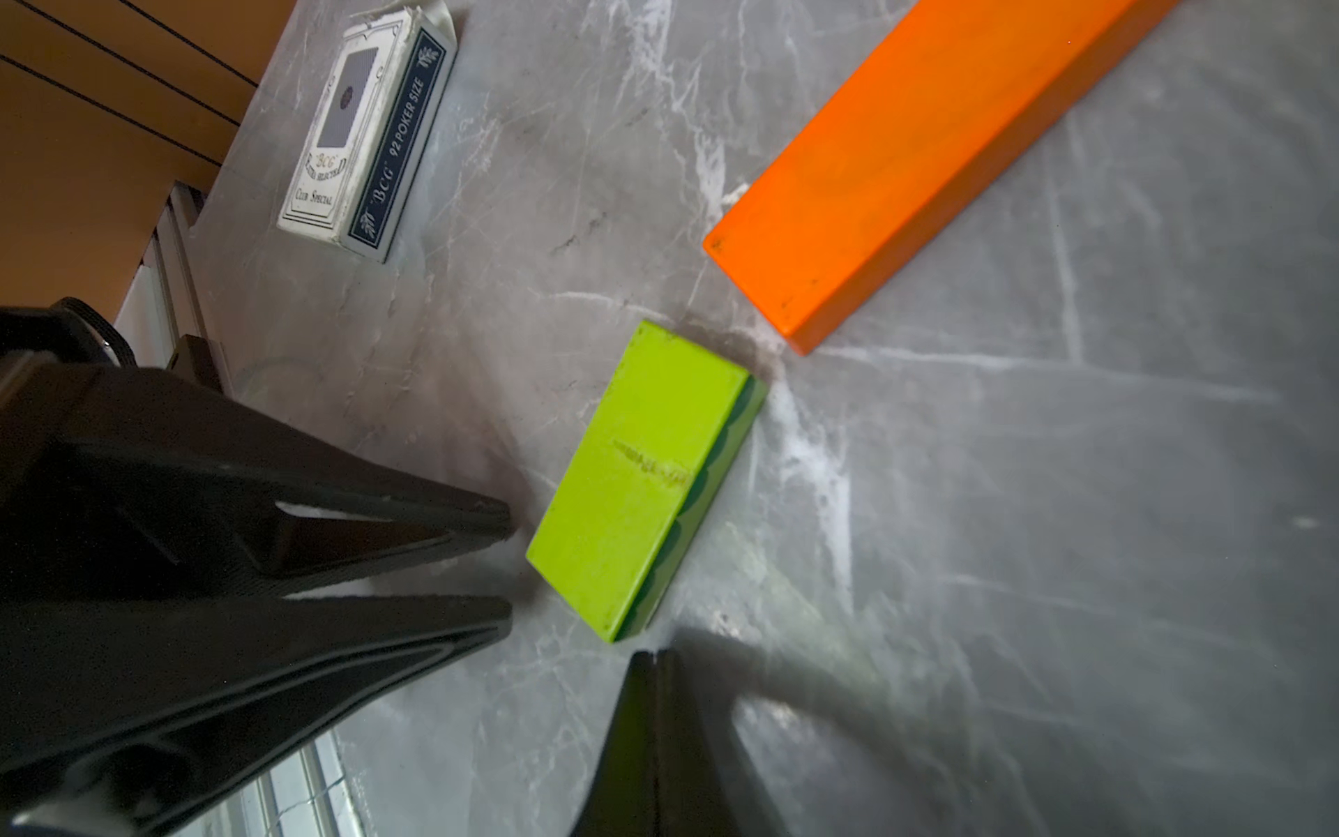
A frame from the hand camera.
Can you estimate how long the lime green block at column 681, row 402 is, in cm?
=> 5.7
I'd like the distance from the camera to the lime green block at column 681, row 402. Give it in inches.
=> 3.7
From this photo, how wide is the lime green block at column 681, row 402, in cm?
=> 3.1
